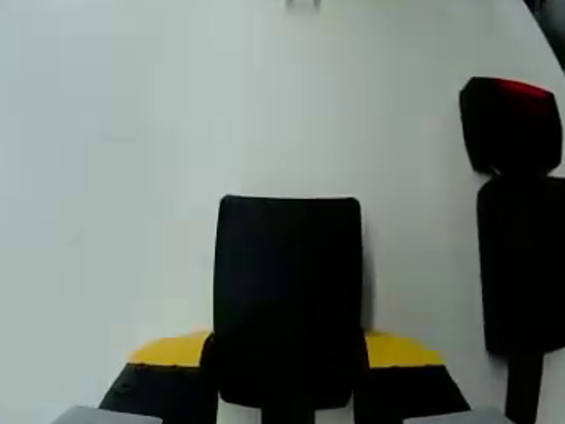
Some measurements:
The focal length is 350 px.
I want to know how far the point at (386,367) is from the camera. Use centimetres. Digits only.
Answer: 8.6
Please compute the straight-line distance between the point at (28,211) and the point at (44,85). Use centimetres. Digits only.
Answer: 9.0
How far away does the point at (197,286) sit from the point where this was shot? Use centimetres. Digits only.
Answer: 14.6
